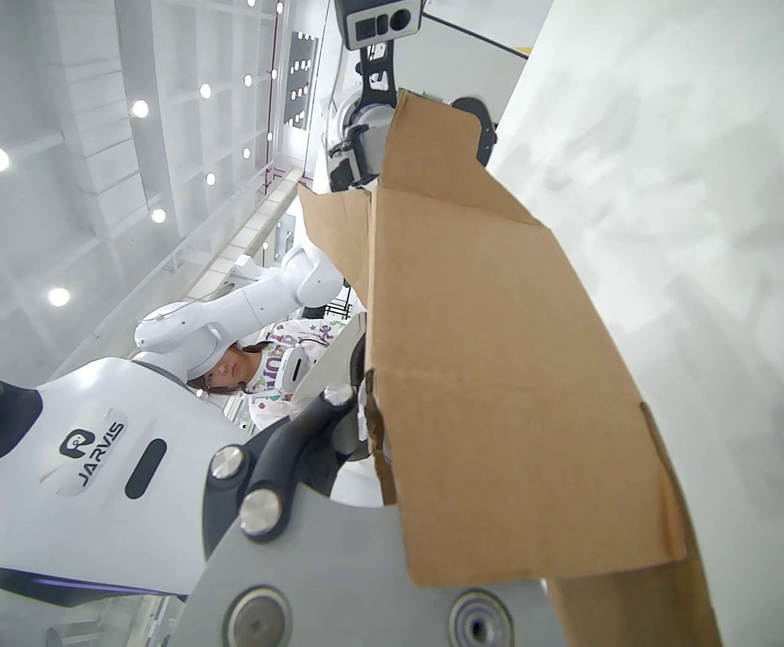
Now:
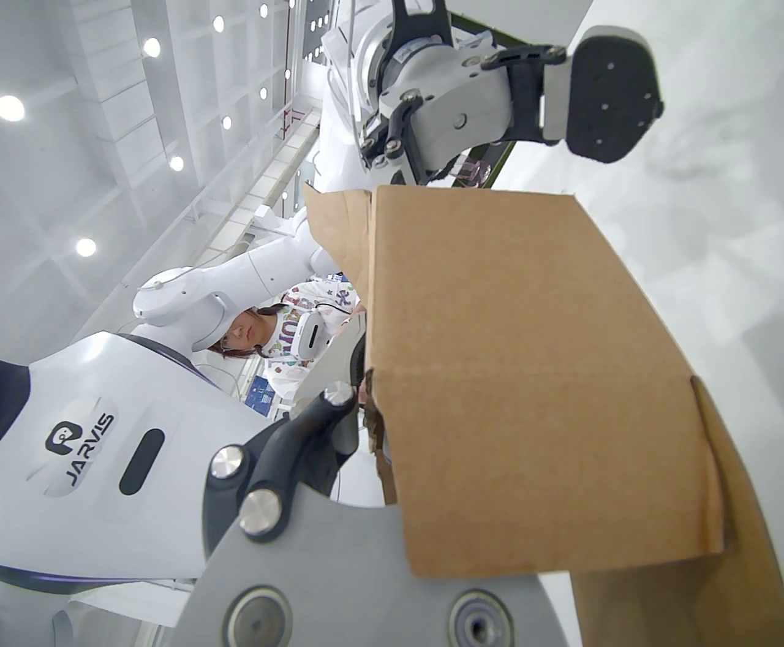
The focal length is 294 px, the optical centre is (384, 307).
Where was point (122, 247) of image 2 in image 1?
[97, 297]
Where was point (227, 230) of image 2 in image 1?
[206, 279]
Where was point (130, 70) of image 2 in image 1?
[118, 129]
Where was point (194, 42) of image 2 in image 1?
[181, 105]
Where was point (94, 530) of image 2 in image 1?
[99, 531]
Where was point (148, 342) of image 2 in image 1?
[150, 366]
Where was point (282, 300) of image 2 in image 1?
[267, 337]
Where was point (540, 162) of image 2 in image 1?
hidden
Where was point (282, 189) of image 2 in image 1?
[262, 239]
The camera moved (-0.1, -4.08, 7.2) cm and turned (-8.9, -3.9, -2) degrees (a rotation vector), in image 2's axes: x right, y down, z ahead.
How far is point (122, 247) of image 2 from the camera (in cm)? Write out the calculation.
Same point in image 1: (97, 297)
Lens distortion: too large to triangulate
Depth by eye ≈ 400.0 cm
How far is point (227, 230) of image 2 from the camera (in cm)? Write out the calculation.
Same point in image 1: (206, 279)
Lens distortion: small
With the camera's turn undone = (206, 279) rotated by (8.9, 3.9, 2) degrees = (230, 228)
Disparity in x = 230 - 227 = 3 px, too small to triangulate
Depth by eye ≈ 557.1 cm
